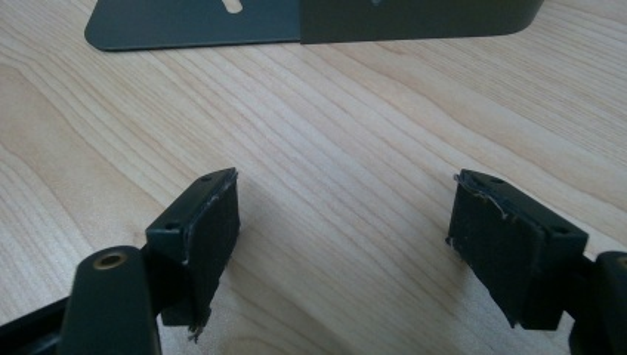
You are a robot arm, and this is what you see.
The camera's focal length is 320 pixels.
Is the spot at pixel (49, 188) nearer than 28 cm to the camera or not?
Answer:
Yes
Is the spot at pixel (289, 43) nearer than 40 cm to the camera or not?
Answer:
Yes
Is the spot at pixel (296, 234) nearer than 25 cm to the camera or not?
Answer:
Yes
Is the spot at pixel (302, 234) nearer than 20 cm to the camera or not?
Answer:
Yes
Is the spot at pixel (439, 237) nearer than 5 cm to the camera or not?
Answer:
No
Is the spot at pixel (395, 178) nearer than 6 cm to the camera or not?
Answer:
No
